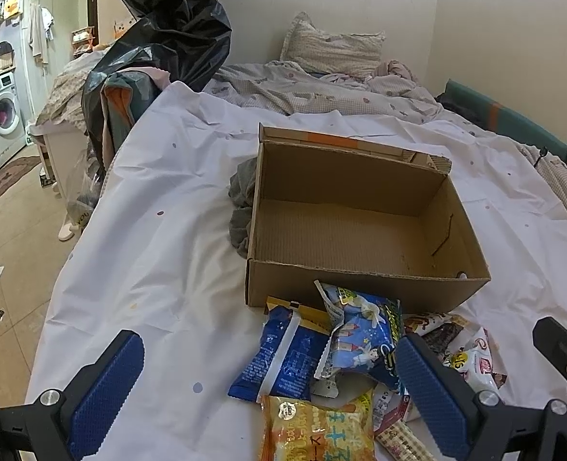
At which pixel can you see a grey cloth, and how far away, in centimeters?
(242, 201), 45.7 centimeters

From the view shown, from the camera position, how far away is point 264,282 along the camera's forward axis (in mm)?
283

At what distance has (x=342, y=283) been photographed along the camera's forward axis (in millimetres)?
276

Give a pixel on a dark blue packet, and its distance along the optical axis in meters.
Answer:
(279, 360), 0.248 meters

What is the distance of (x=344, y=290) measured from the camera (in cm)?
26.9

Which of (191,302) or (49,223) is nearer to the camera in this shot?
(191,302)

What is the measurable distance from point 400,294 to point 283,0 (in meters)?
1.679

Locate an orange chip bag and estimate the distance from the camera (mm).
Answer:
[316, 446], 182 mm

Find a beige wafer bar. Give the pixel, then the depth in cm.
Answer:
(414, 457), 18.7 cm

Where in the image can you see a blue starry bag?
(363, 334)

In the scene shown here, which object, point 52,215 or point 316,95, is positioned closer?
point 316,95

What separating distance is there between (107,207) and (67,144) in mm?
534

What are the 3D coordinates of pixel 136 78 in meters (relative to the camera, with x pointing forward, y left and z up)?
(0.477, 0.283, 0.304)

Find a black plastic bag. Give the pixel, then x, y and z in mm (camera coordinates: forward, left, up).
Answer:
(165, 17), at (771, 392, 746)

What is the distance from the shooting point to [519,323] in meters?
0.315

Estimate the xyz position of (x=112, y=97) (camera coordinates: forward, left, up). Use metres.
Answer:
(0.468, 0.328, 0.268)

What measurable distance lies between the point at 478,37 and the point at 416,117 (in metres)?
0.927

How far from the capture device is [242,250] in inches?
15.52

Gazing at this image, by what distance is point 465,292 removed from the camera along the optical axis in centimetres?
30.3

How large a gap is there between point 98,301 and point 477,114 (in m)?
1.640

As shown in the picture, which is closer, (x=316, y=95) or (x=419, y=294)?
(x=419, y=294)

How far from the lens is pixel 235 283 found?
0.352 m

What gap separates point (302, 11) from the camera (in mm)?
1337
